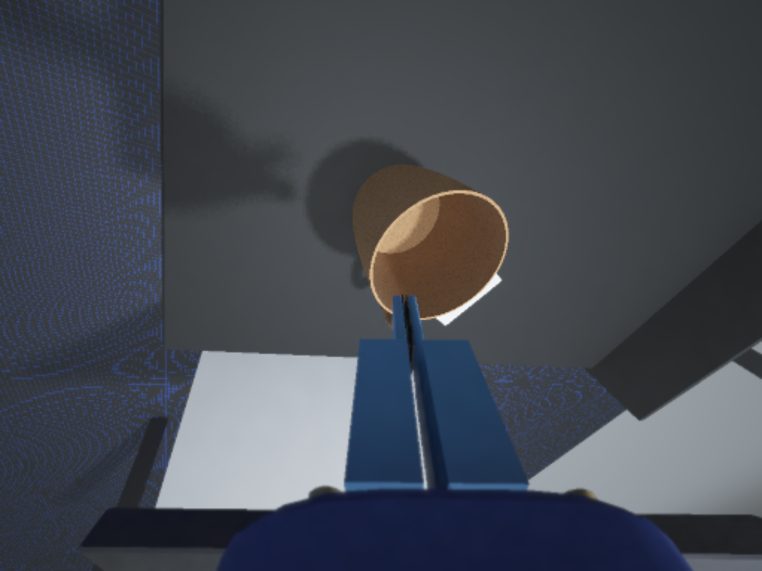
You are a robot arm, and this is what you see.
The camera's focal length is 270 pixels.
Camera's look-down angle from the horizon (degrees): 50
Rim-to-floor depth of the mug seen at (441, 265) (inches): 3
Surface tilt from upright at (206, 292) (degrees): 90
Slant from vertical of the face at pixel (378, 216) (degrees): 1
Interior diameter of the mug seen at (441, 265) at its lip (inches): 3
